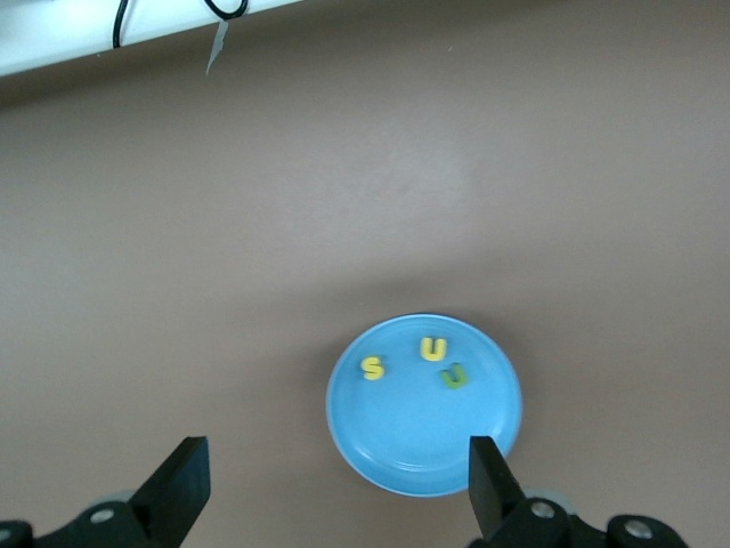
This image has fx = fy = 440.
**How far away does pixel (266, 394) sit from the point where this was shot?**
Approximately 48.5 centimetres

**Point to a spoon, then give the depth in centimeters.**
Not in frame

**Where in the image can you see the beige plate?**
Not in this picture

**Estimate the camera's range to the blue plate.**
Approximately 47.4 centimetres

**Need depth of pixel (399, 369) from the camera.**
Approximately 46.9 centimetres

